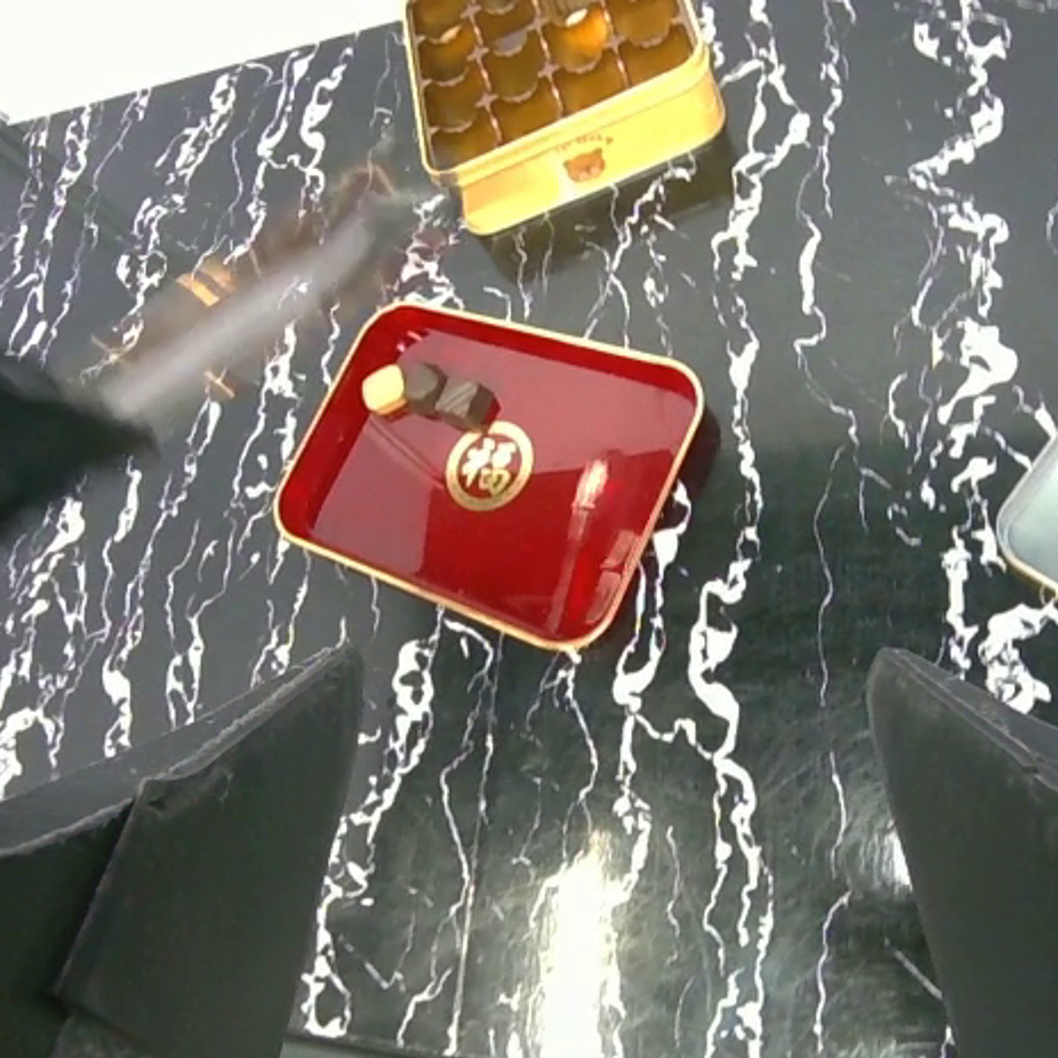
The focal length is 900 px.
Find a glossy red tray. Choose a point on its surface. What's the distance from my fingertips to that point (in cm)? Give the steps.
Where the fingertips would meet: pixel (612, 673), depth: about 14.9 cm
Glossy red tray: pixel (514, 523), depth: about 50.4 cm
Forward = object depth - fingertip depth = 50.4 - 14.9 = 35.5 cm
Right of the fingertips: about -5.9 cm
Down from the fingertips: about -3.8 cm
Total distance = sqrt(forward^2 + right^2 + down^2) = sqrt(35.5^2 + (-5.9)^2 + (-3.8)^2) = 36.2 cm
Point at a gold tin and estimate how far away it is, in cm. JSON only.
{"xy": [641, 103], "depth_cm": 51.4}
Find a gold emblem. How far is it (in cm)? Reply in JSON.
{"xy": [489, 466], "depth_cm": 52.2}
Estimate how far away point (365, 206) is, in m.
0.36
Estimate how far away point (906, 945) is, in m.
0.38
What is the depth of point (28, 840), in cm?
7.3
